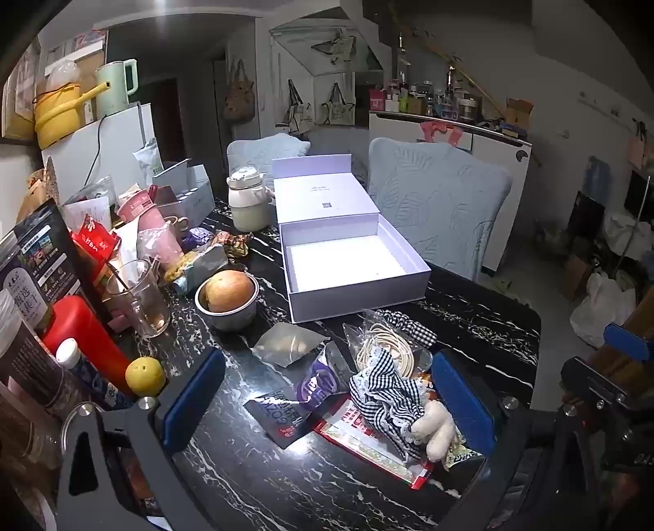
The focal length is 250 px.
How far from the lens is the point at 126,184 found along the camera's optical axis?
0.706m

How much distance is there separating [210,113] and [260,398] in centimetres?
344.6

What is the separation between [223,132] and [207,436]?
3220 millimetres

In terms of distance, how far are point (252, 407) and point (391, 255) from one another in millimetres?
390

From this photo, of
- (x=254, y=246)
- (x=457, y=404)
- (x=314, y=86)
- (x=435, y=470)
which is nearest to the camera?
(x=457, y=404)

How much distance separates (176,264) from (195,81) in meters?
3.492

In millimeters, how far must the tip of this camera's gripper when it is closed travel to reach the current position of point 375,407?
129

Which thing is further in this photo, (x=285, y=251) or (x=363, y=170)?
(x=363, y=170)

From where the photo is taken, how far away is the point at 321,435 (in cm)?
23.1

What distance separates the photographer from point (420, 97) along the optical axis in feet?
4.448

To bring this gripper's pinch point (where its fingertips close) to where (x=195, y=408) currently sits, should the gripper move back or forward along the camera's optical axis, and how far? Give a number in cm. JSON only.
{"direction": "back", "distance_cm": 5.5}

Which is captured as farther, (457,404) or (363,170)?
(363,170)

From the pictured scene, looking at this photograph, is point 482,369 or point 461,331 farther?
point 461,331

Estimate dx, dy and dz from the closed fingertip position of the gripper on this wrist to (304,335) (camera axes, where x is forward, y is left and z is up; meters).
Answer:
(0.159, 0.025, -0.035)

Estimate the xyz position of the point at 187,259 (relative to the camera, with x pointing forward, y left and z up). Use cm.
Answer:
(41.9, 26.0, 3.2)

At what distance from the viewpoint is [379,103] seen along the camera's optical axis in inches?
58.57

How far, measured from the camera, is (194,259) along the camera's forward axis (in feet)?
1.344

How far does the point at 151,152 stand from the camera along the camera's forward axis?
542 millimetres

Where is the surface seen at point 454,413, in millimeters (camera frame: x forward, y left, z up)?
(81, -52, -55)

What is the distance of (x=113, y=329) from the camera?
1.053 ft

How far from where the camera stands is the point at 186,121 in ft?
8.955

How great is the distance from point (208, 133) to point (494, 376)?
363.0 cm

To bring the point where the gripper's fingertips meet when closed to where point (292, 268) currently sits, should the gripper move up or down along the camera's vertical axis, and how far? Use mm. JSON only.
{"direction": "up", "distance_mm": 49}

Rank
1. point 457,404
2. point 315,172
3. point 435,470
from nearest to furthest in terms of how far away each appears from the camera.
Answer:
point 457,404 < point 435,470 < point 315,172

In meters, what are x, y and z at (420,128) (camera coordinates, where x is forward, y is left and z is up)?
(1.365, -0.625, 0.974)

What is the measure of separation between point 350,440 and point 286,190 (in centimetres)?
54.9

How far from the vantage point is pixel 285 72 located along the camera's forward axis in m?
1.614
